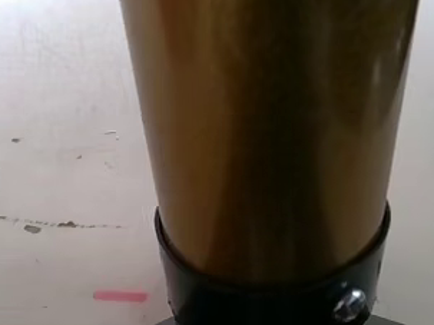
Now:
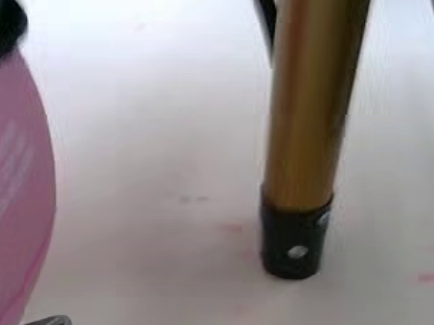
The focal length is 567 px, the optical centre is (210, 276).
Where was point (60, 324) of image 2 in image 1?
on the gripper
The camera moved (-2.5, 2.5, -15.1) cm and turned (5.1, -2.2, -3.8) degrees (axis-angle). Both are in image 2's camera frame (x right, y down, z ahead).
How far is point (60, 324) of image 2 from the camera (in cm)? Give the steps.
Match in image 1: it moves with the camera, so can't triangulate
Depth by eye ≈ 9.9 cm
